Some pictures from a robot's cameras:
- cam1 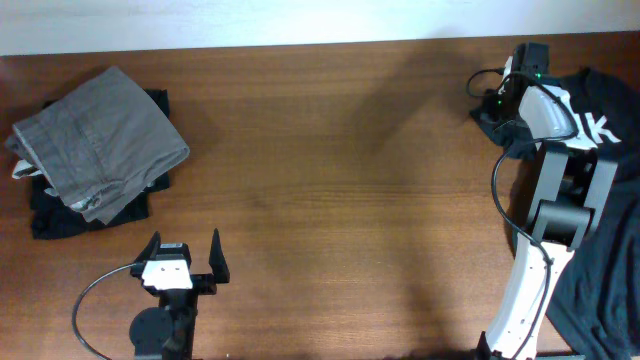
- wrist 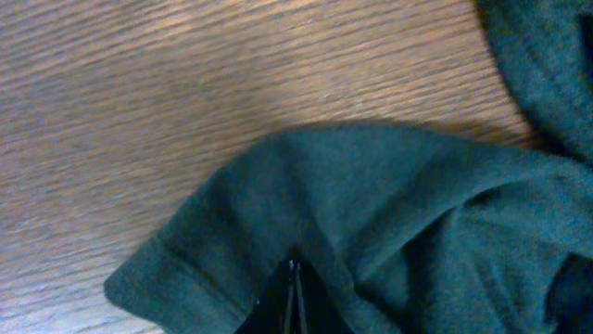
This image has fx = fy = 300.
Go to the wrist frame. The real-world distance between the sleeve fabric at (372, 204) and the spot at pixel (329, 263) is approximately 2.4 cm.
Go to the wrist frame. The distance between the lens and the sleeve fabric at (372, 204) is 9.8 cm.
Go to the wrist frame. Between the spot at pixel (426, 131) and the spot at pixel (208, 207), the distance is 7.5 cm.
